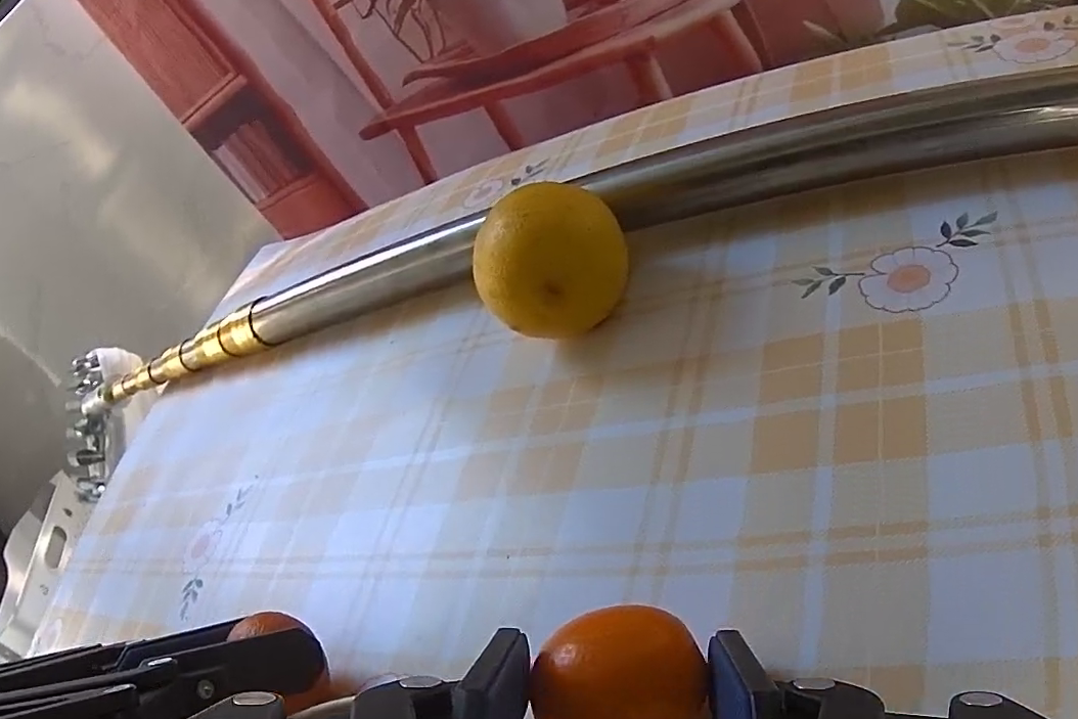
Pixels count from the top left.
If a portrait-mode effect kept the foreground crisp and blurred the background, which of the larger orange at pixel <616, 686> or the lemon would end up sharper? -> the larger orange
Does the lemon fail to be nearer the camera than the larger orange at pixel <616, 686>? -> yes
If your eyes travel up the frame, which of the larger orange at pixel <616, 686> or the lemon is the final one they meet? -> the lemon
